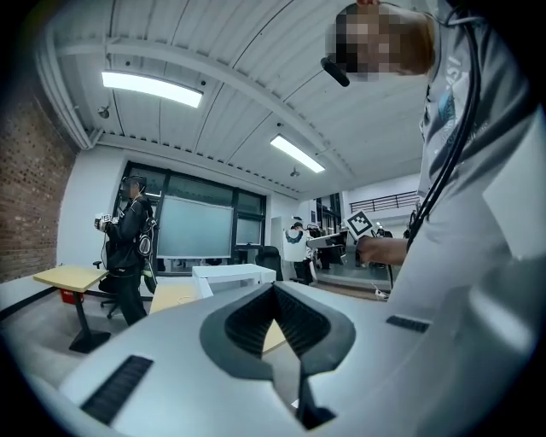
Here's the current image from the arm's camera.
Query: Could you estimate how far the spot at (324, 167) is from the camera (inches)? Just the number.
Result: 88.1
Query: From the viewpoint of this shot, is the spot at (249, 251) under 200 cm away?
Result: No.
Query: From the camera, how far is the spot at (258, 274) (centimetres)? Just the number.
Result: 75.2
